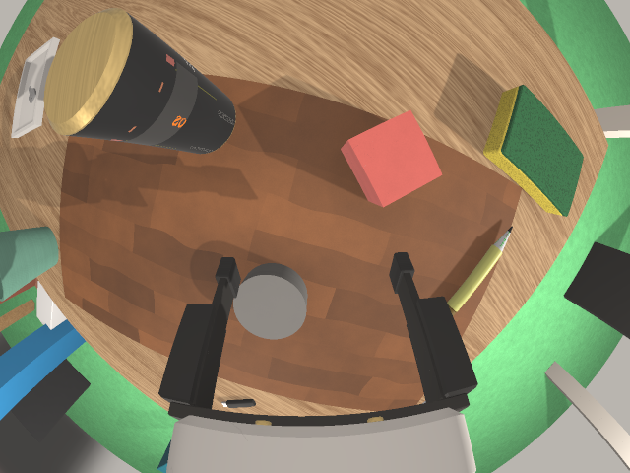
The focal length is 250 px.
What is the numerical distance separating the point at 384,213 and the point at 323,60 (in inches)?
5.22

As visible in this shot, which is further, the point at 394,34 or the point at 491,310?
the point at 491,310

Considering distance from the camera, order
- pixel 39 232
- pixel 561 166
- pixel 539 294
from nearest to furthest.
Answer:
1. pixel 561 166
2. pixel 39 232
3. pixel 539 294

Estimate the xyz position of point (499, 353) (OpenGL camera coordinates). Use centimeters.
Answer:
(126.9, -80.2, -128.4)

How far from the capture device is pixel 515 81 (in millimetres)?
163

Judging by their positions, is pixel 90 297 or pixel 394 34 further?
pixel 90 297

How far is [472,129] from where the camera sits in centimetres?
17.7

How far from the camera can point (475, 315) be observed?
0.217m

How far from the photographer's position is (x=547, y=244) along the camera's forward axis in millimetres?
200

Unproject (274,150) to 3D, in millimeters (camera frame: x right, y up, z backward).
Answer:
(-31, 65, -182)

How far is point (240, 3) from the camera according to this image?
5.96 inches

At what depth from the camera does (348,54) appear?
16.5 cm

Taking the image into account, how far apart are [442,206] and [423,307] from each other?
12.0cm

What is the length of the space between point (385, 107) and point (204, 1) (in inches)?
7.96

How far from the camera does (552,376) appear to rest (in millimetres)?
1274

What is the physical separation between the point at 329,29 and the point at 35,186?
40.1cm

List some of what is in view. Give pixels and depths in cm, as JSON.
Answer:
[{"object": "plug", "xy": [239, 403], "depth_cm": 23.5}, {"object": "marker", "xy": [478, 274], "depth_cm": 19.2}, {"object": "can", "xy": [133, 89], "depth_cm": 6.2}, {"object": "cylinder", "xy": [272, 302], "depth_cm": 18.1}, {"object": "sponge", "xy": [535, 150], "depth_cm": 14.8}, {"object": "cup", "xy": [37, 257], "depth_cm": 16.4}]

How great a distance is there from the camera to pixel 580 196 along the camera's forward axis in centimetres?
18.7
